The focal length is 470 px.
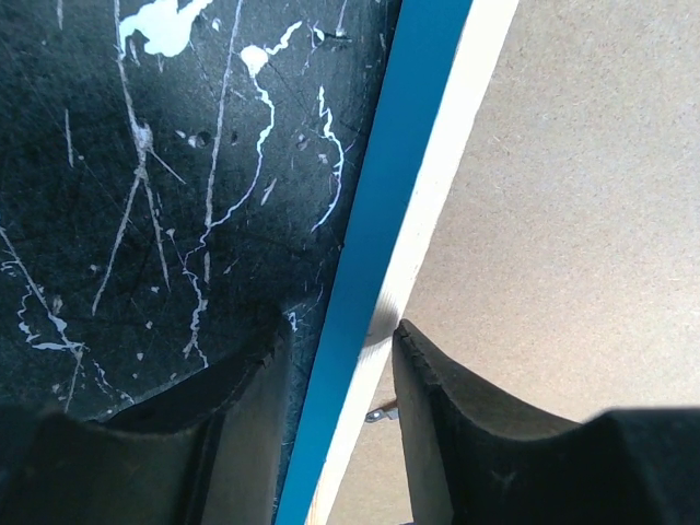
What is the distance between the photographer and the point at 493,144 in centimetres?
13.5

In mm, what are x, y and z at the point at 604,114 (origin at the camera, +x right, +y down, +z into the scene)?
(76, -44, 141)

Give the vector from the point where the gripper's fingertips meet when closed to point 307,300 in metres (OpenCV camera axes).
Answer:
(-0.010, -0.007, 0.000)

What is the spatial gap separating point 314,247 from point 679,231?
157 millimetres

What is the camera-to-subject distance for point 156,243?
10.5 centimetres

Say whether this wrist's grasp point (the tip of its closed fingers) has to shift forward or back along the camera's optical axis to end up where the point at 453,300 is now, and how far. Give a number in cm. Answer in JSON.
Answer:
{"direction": "forward", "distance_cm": 2.4}

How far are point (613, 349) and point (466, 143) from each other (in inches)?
6.56

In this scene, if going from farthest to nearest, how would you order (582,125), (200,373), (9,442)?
(582,125)
(200,373)
(9,442)

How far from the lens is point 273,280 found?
134 millimetres

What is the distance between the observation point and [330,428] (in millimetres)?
175

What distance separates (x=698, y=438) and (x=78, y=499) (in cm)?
4.8

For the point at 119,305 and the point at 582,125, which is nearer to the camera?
the point at 119,305

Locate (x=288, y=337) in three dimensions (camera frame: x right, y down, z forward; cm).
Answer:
(-1.9, 2.3, 14.3)

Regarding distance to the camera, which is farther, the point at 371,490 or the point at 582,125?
the point at 371,490

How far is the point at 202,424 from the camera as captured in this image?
6.5 cm

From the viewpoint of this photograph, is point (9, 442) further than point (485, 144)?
No

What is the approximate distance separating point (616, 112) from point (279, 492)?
0.204 meters

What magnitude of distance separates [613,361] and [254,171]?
0.738 feet

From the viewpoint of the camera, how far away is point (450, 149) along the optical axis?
0.118m

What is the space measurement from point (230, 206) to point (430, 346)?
5.8 centimetres

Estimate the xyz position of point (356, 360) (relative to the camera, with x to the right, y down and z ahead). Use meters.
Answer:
(0.002, 0.032, 0.153)

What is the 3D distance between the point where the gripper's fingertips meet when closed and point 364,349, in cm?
1.2

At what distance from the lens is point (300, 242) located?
0.131 meters

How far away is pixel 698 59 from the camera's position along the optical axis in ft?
0.460

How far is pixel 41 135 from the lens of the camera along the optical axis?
7.9cm

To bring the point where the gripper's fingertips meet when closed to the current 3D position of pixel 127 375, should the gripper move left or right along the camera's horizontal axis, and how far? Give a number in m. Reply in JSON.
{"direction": "left", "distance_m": 0.055}

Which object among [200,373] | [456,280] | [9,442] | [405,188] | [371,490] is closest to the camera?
[9,442]
